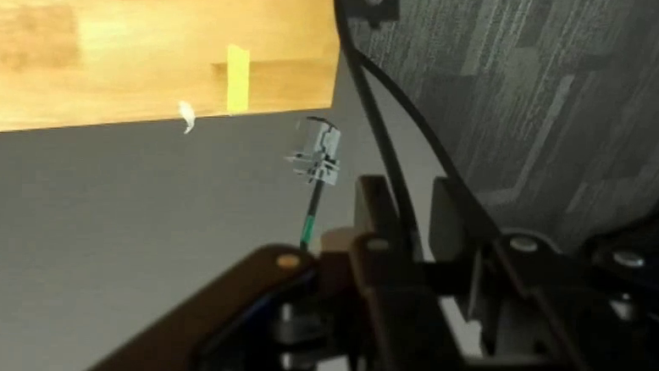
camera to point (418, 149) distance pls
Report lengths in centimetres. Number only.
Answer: 112.4
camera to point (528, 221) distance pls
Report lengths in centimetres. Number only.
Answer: 239.8
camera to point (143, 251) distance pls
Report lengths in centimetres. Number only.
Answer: 90.1
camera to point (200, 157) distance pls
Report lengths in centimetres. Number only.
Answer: 102.9
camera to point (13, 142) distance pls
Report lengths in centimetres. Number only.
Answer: 99.6
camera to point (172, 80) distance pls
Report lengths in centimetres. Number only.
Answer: 66.6
